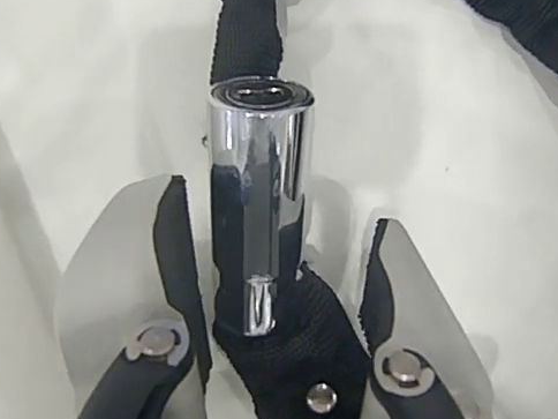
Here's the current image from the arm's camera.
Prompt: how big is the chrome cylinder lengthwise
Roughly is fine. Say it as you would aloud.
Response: Fifty-one millimetres

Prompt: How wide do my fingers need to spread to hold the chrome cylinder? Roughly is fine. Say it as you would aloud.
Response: Seventeen millimetres

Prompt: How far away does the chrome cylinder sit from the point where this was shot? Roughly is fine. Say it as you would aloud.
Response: Ninety-nine millimetres

